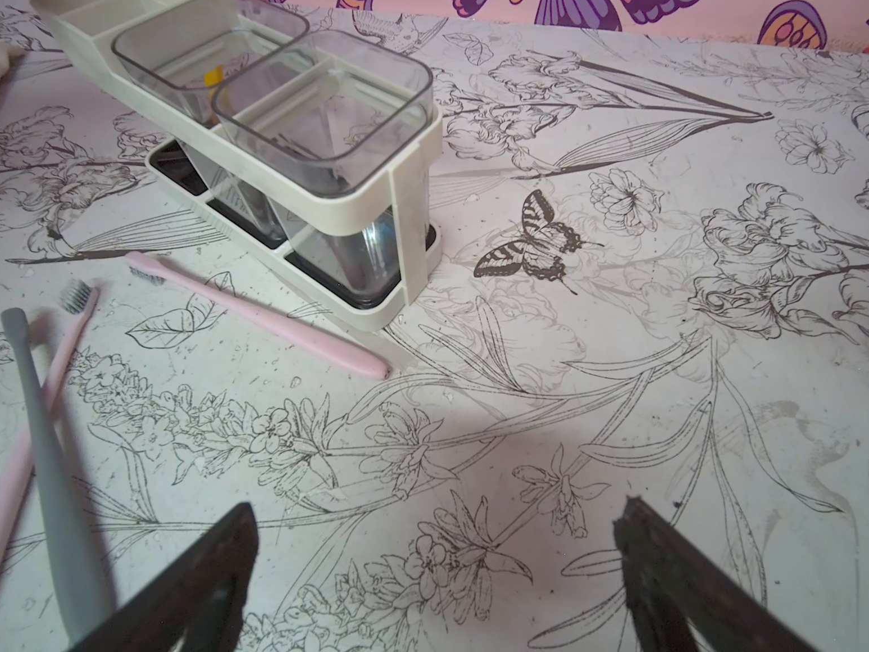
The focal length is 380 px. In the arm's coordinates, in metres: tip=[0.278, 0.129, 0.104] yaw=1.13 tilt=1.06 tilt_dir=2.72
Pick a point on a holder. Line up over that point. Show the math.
Holder: at (414, 211)
Spot straight below the gripper: (443, 552)
Error right in the image ≈ -0.014 m
Error up in the image ≈ 0.130 m
Image right, in the arm's axes = (cos(yaw), sin(yaw)) = (cos(1.13), sin(1.13)) = (0.427, 0.904)
Image up, in the arm's axes = (-sin(yaw), cos(yaw)) = (-0.904, 0.427)
Move = error right × image right + error up × image up = -0.014 × (0.427, 0.904) + 0.130 × (-0.904, 0.427) = (-0.123, 0.043) m
Target = tip + move = (0.278, 0.129) + (-0.123, 0.043) = (0.155, 0.172) m
Distance to move = √((-0.123)² + 0.043²) = 0.130 m
Lined up to begin with (within 0.02 m)? 0.130 ≥ 0.02, so no
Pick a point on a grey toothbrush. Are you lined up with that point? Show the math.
Grey toothbrush: at (48, 444)
Spot straight below the gripper: (443, 552)
Error right in the image ≈ -0.196 m
Error up in the image ≈ 0.039 m
Image right, in the arm's axes = (cos(yaw), sin(yaw)) = (cos(1.13), sin(1.13)) = (0.427, 0.904)
Image up, in the arm's axes = (-sin(yaw), cos(yaw)) = (-0.904, 0.427)
Move = error right × image right + error up × image up = -0.196 × (0.427, 0.904) + 0.039 × (-0.904, 0.427) = (-0.119, -0.161) m
Target = tip + move = (0.278, 0.129) + (-0.119, -0.161) = (0.159, -0.032) m
Distance to move = √((-0.119)² + (-0.161)²) = 0.200 m
Lined up (within 0.02 m)? 0.200 ≥ 0.02, so no
